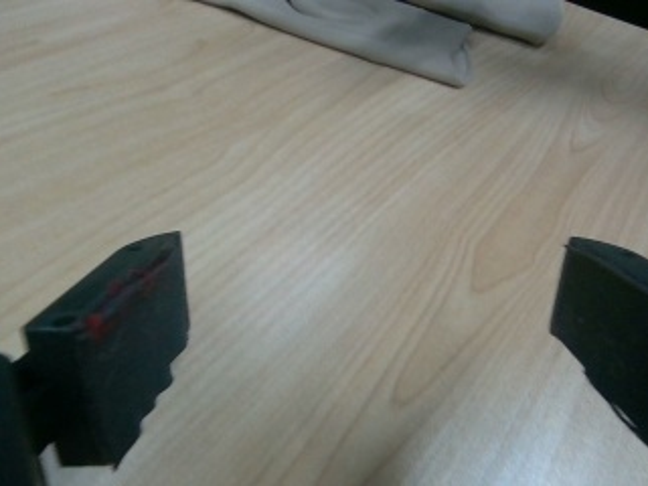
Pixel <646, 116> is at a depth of 0.279 m.
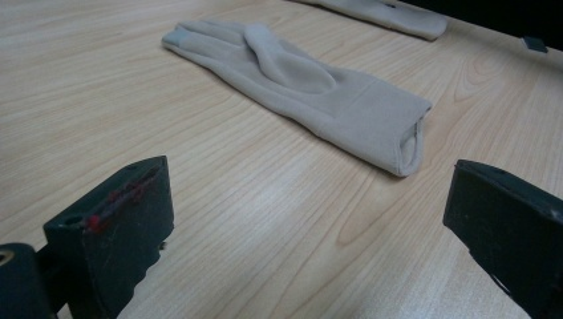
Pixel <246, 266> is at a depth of 0.127 m.
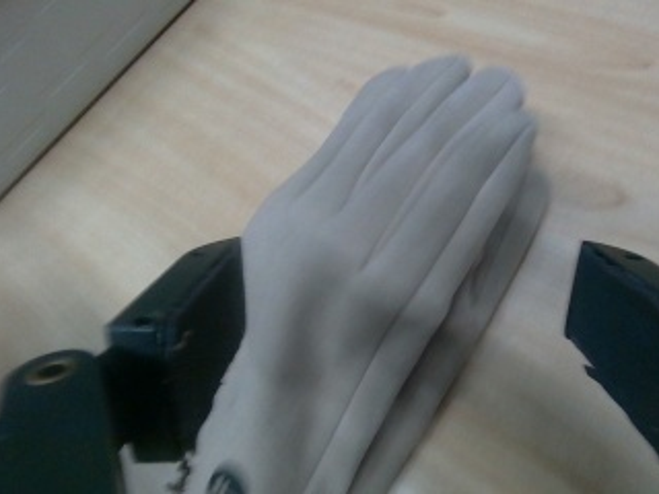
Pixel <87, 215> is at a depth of 0.242 m.
